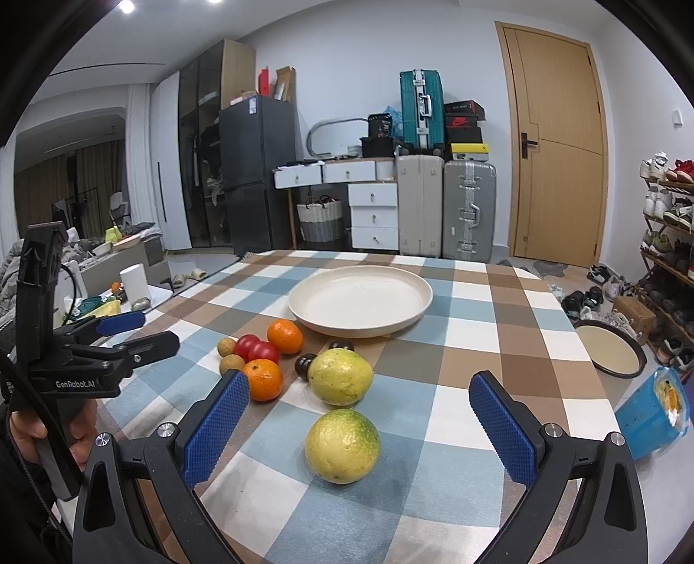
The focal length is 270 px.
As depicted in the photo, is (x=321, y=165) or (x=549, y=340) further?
(x=321, y=165)

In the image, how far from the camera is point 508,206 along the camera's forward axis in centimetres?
181.7

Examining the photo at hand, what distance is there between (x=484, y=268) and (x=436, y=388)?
1.157ft

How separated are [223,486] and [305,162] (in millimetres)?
2038

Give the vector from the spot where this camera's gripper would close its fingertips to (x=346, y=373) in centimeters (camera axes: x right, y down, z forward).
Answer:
(-1.1, 1.8, 6.7)

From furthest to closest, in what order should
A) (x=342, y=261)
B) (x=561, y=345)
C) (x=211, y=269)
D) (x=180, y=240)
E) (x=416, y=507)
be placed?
(x=180, y=240) → (x=211, y=269) → (x=342, y=261) → (x=561, y=345) → (x=416, y=507)

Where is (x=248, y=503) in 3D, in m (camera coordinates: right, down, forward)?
(-0.076, 0.138, 0.130)

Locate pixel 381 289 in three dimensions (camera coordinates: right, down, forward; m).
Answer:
(0.033, -0.017, 0.418)

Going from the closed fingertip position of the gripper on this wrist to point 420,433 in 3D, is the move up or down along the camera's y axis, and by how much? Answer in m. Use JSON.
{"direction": "down", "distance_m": 0.067}

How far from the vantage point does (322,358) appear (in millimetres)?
206

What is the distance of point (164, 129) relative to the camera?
6.471 ft

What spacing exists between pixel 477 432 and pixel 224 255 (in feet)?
9.105

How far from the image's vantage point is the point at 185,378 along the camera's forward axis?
243mm

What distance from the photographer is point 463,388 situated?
225mm

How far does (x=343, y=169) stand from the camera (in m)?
1.683

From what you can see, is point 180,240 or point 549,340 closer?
point 549,340

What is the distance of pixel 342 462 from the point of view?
0.428ft

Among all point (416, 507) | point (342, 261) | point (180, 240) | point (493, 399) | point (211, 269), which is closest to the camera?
point (493, 399)

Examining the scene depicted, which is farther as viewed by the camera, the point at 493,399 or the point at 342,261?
the point at 342,261

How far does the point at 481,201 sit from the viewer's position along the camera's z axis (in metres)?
1.450

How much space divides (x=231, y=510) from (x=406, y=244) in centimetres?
179.8

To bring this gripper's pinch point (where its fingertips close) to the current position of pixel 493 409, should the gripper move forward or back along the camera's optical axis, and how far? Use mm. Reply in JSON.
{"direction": "back", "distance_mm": 47}

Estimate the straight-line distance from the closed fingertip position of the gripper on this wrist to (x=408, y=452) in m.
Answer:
0.092

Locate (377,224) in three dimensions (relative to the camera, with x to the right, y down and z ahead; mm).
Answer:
(121, -526, 1804)

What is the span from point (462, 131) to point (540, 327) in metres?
1.668

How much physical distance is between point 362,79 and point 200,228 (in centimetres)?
222.2

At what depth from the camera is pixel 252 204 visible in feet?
6.622
